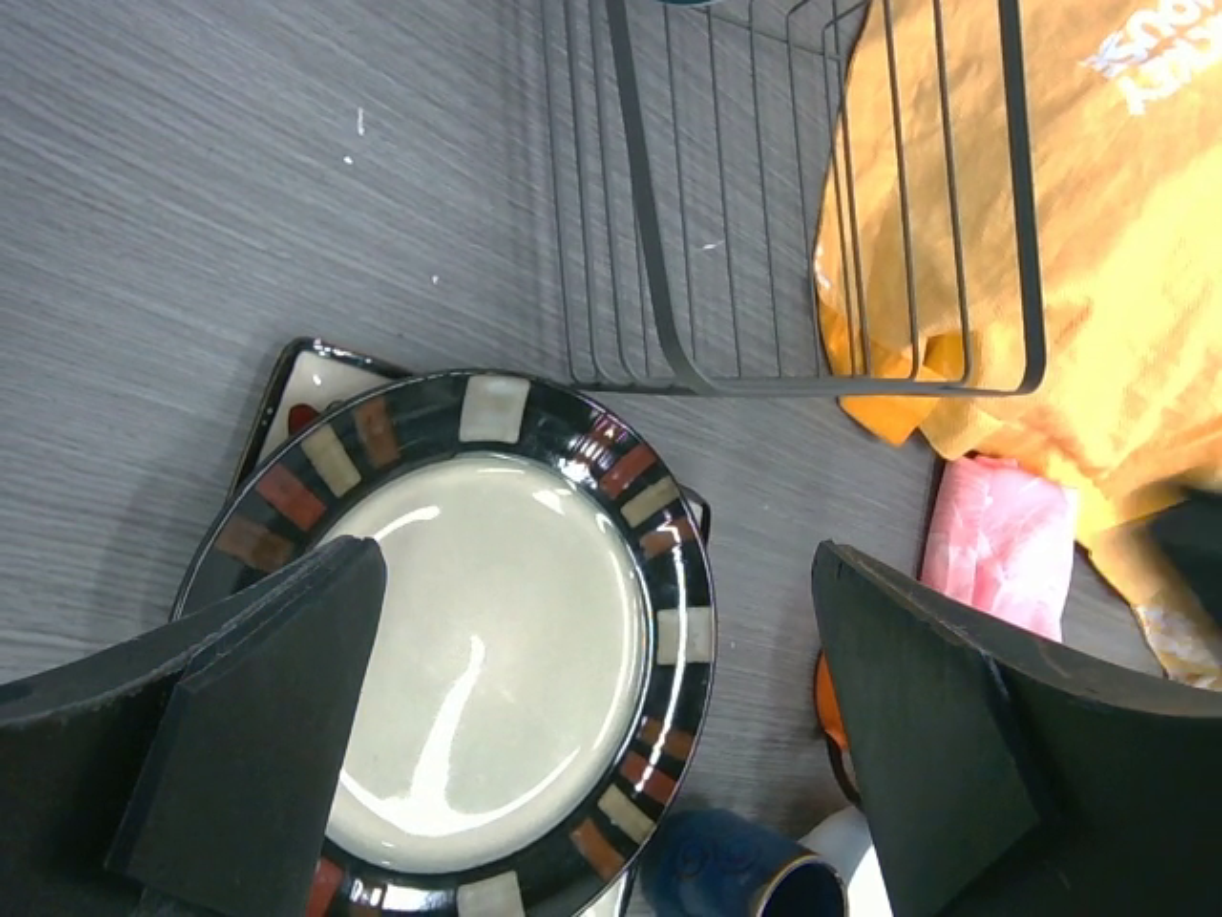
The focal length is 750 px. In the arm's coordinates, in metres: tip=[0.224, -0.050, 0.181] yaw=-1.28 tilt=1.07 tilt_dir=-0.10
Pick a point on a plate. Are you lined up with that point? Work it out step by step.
Plate: pixel (405, 463)
Spot straight below the gripper: (347, 536)
Gap right in the picture ≈ 0.013 m
Gap up in the picture ≈ 0.027 m
Picture right, in the arm's axes = (cos(yaw), sin(yaw)) = (cos(-1.28), sin(-1.28)) = (0.287, -0.958)
Picture up, in the arm's axes = (-sin(yaw), cos(yaw)) = (0.958, 0.287)
Move = gap right × picture right + gap up × picture up = 0.013 × (0.287, -0.958) + 0.027 × (0.958, 0.287) = (0.030, -0.005) m
New position = tip + move = (0.224, -0.050) + (0.030, -0.005) = (0.254, -0.055) m
Length of the move = √(0.030² + (-0.005)²) = 0.030 m
Lined up (within 0.02 m)? 0.030 ≥ 0.02, so no
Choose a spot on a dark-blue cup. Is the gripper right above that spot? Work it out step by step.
Dark-blue cup: pixel (711, 864)
Spot straight below the gripper: (347, 536)
Gap right in the picture ≈ 0.158 m
Gap up in the picture ≈ -0.153 m
Picture right, in the arm's axes = (cos(yaw), sin(yaw)) = (cos(-1.28), sin(-1.28)) = (0.287, -0.958)
Picture up, in the arm's axes = (-sin(yaw), cos(yaw)) = (0.958, 0.287)
Move = gap right × picture right + gap up × picture up = 0.158 × (0.287, -0.958) + (-0.153) × (0.958, 0.287) = (-0.101, -0.195) m
New position = tip + move = (0.224, -0.050) + (-0.101, -0.195) = (0.123, -0.245) m
Length of the move = √((-0.101)² + (-0.195)²) = 0.220 m
Lined up (within 0.02 m)? 0.220 ≥ 0.02, so no
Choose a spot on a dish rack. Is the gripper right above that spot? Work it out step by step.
Dish rack: pixel (694, 115)
Spot straight below the gripper: (347, 536)
Gap right in the picture ≈ 0.176 m
Gap up in the picture ≈ 0.222 m
Picture right, in the arm's axes = (cos(yaw), sin(yaw)) = (cos(-1.28), sin(-1.28)) = (0.287, -0.958)
Picture up, in the arm's axes = (-sin(yaw), cos(yaw)) = (0.958, 0.287)
Move = gap right × picture right + gap up × picture up = 0.176 × (0.287, -0.958) + 0.222 × (0.958, 0.287) = (0.263, -0.105) m
New position = tip + move = (0.224, -0.050) + (0.263, -0.105) = (0.487, -0.155) m
Length of the move = √(0.263² + (-0.105)²) = 0.283 m
Lined up (within 0.02 m)? 0.283 ≥ 0.02, so no
